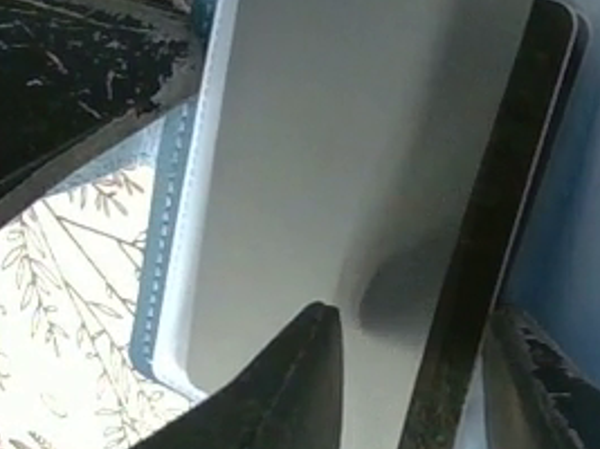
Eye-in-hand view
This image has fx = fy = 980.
**Estimate the camera's range to the surface at [562, 111].**
133 mm.

**Estimate how far the surface at [340, 84] lies from the surface at [394, 328] in the physical scene.**
39 mm.

**Is the surface at [535, 241] farther from the camera than the surface at [133, 156], or is it the other way around?**
The surface at [133, 156].

**Depth of the surface at [394, 328] from the viewer?**
154 mm.

**Is the surface at [223, 283] in front of the surface at [340, 84], as seen from the camera? Return a boolean.**
False

